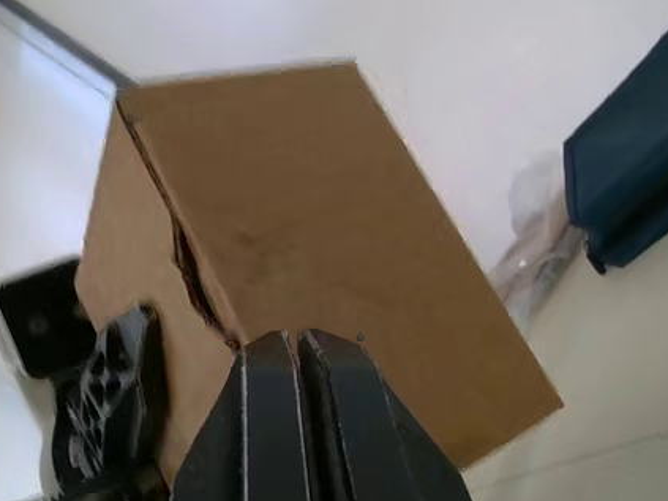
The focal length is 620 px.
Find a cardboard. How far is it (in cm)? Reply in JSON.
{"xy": [264, 204], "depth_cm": 12.9}
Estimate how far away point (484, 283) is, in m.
0.14
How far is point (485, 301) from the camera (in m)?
0.14
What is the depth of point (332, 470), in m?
0.07
